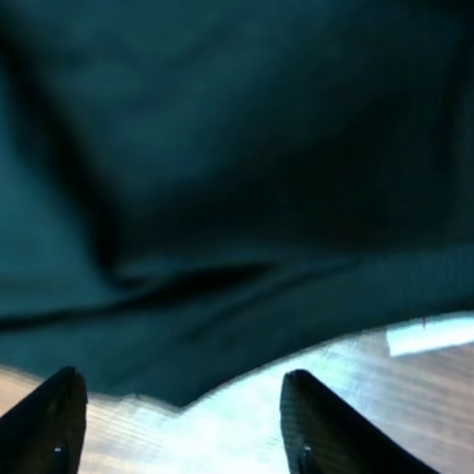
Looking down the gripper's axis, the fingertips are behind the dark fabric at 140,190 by 7 cm.
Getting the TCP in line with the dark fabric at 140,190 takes 1 cm left and 2 cm up.
